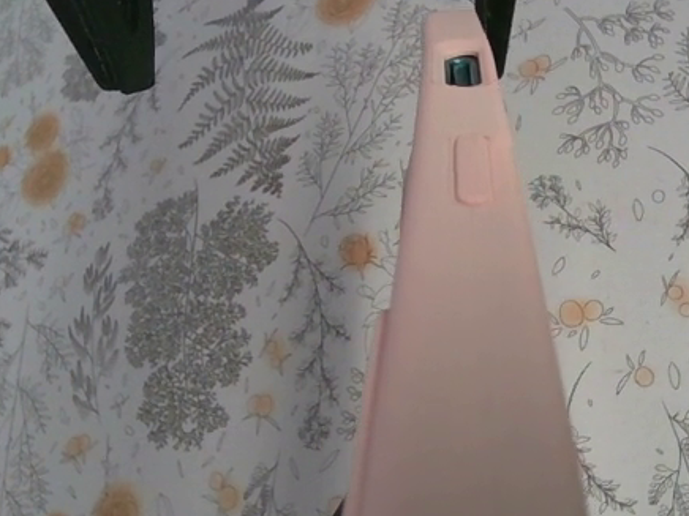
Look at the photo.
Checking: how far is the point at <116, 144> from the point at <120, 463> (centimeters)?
approx. 20.9 cm
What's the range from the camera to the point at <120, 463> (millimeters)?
approx. 387 mm
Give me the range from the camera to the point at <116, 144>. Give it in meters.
approx. 0.478 m
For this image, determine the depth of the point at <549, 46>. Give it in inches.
approx. 14.0 in
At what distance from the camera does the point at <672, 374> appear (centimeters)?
approx. 27.5 cm
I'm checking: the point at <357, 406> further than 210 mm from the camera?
yes
